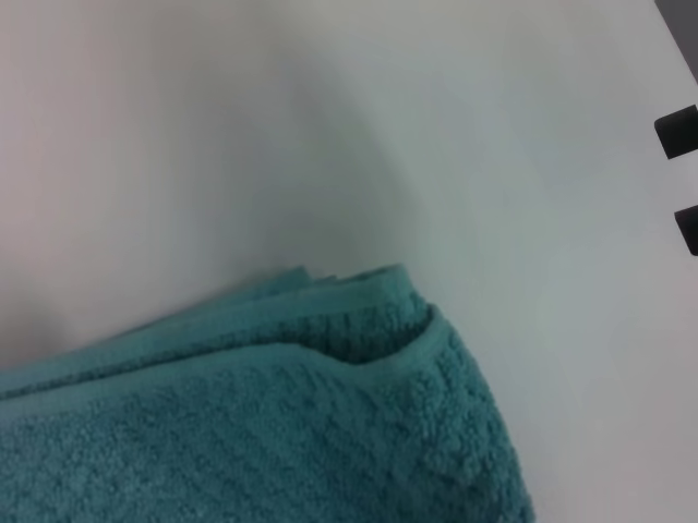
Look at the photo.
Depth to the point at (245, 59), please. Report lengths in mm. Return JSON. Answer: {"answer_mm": 226}
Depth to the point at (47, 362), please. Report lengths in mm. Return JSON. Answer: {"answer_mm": 186}
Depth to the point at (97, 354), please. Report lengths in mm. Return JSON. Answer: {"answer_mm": 192}
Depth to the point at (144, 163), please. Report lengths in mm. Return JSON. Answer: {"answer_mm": 204}
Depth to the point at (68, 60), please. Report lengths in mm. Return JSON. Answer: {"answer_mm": 198}
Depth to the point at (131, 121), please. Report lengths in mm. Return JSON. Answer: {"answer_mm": 203}
